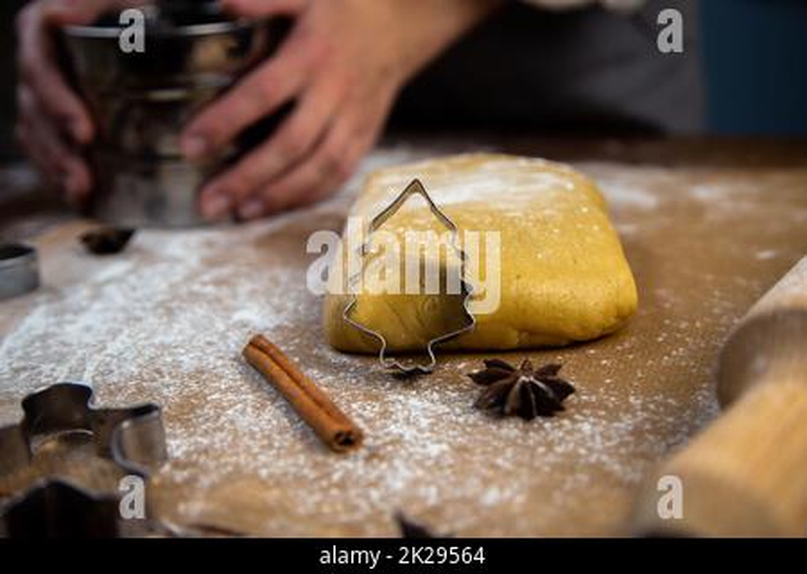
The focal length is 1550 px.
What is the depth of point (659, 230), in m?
0.71
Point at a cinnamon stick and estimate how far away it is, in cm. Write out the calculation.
Location: (303, 395)
Opposite edges: (250, 341), (355, 447)
Apparent size = √((355 − 250)² + (447 − 341)²) = 149 px
Real size ≈ 5.2 cm
Distance from the camera = focal length × real size / apparent size = 1550 × 5.2 / 149 = 54.1 cm
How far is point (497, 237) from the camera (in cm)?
59.7
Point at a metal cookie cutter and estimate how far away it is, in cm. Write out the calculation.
Location: (463, 286)
Opposite edges: (411, 373), (413, 180)
Apparent size = √((413 − 411)² + (373 − 180)²) = 193 px
Real size ≈ 7.3 cm
Distance from the camera = focal length × real size / apparent size = 1550 × 7.3 / 193 = 58.6 cm
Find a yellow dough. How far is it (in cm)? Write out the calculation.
Location: (531, 255)
Opposite edges: (341, 262), (621, 252)
Apparent size = √((621 − 341)² + (262 − 252)²) = 280 px
Real size ≈ 10.7 cm
Distance from the camera = focal length × real size / apparent size = 1550 × 10.7 / 280 = 59.2 cm
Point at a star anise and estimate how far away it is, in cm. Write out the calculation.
Location: (520, 388)
Opposite edges: (468, 375), (571, 393)
Apparent size = √((571 − 468)² + (393 − 375)²) = 105 px
Real size ≈ 3.6 cm
Distance from the camera = focal length × real size / apparent size = 1550 × 3.6 / 105 = 53.1 cm
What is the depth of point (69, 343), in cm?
61.3
